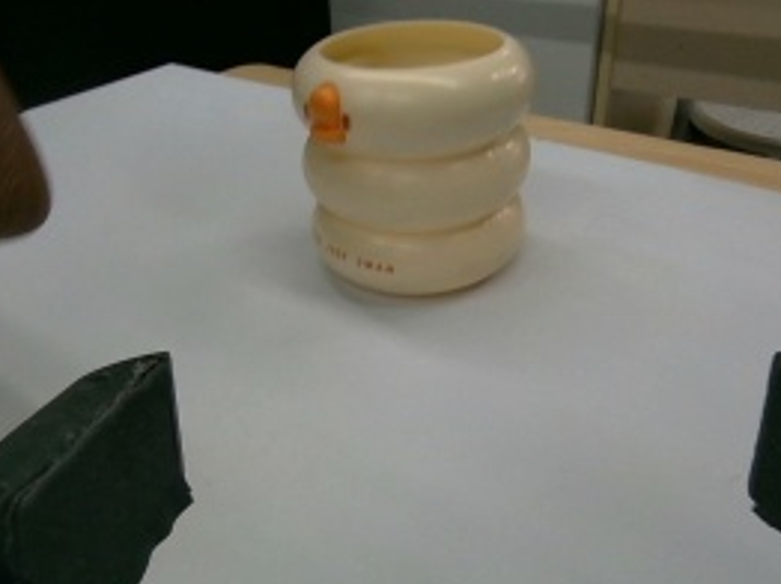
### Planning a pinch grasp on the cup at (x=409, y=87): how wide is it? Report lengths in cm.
9.6 cm

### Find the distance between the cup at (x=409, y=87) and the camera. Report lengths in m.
0.237 m

